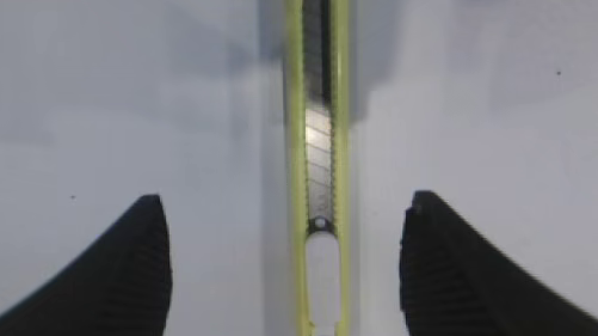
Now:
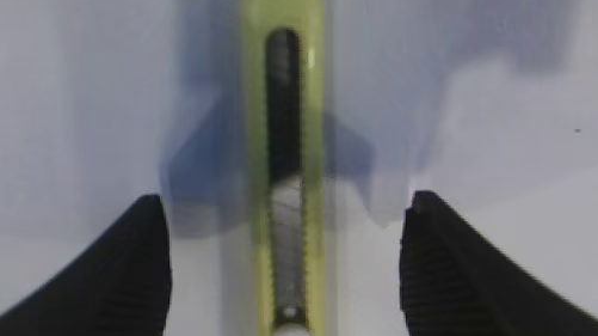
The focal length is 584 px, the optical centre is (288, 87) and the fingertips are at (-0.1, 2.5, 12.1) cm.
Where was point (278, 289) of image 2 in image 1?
[311, 202]
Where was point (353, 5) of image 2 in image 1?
out of view
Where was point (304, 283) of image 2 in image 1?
[332, 197]
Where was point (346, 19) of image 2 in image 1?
out of view
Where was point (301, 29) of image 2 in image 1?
out of view
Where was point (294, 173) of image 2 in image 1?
[324, 103]
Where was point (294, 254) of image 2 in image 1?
[324, 172]
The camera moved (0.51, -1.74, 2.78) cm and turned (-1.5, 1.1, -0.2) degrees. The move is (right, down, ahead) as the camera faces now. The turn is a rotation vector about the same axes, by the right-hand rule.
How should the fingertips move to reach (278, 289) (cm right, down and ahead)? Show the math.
In image 1: (311, 202)
Lens distortion: small
Without the rotation = (311, 202) rotated by (1.5, -1.1, 0.2) degrees = (299, 186)
Shift in y = 186 - 289 = -103 px
Pixels from centre = 186 - 87 = 99 px
Depth = (focal length × move down - pixels from centre × move ahead) / shift = (584 × (-1.74) - 99 × 2.78) / (-103) = (-1016.16 - 275.22) / (-103) = -1291.38 / (-103) = 12.5 cm
Right of the camera = (x - centre x) × depth / focal length = (278 - 288) × 12.5 / 584 = -0.2 cm
Down from the camera = (y - centre y) × depth / focal length = (289 - 87) × 12.5 / 584 = 4.3 cm
Offset = (right, down, depth) - fingertips = (-0.2, 4.3, 12.5) - (-0.1, 2.5, 12.1) = (-0.1, 1.8, 0.4) cm
Is that point where the fingertips would close? no
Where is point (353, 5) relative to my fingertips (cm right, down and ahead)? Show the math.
In image 1: out of view, so can't triangulate
Depth ≈ 11.1 cm
Right of the camera = (x - centre x) × depth / focal length = (353 - 288) × 11.1 / 584 = 1.2 cm
Down from the camera = (y - centre y) × depth / focal length = (5 - 87) × 11.1 / 584 = -1.6 cm
Offset = (right, down, depth) - fingertips = (1.2, -1.6, 11.1) - (-0.1, 2.5, 12.1) = (1.3, -4.1, -1.0) cm
Is that point where the fingertips would close? no
